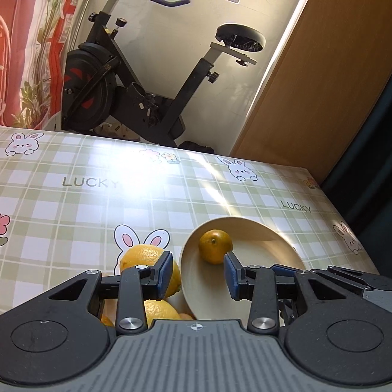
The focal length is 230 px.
Work out how far the small orange @ (215, 246) is from the spot at (188, 194). (in m) Leave out the unit.
=> 0.131
Would you say the cream plate @ (264, 244) sits under 0.14 m away from the camera? Reply YES or NO.
=> NO.
Give me the depth of the spot at (188, 194). (in m) Leave out the unit.
=> 0.369
Give me the depth of the small orange @ (215, 246). (in m) Leave out the unit.
=> 0.258
What distance separates the spot at (86, 44) from the camera? (in m) Leave out the unit.
=> 0.813
For the log: distance between the wooden panel @ (322, 81) and the cream plate @ (264, 244)? (in m) Leave out the unit.
=> 0.473
